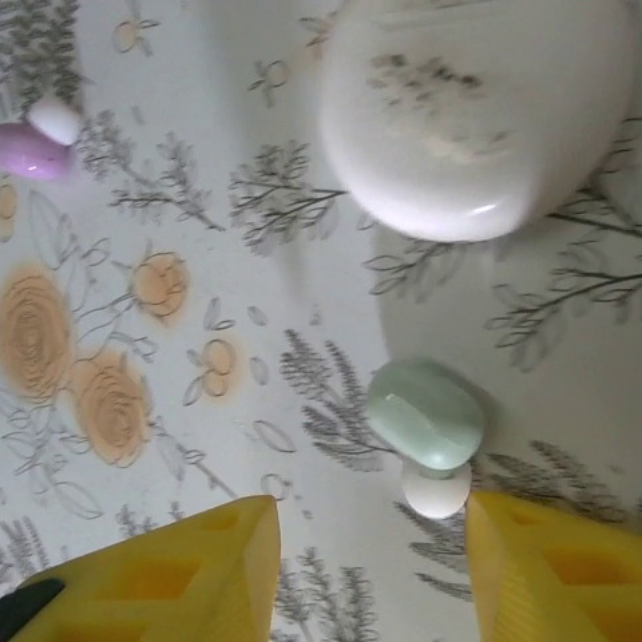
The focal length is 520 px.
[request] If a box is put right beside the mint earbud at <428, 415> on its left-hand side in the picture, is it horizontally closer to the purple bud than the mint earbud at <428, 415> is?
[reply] Yes.
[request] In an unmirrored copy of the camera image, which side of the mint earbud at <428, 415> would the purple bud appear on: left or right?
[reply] Left.
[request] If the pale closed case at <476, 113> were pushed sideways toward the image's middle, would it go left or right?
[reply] Left.
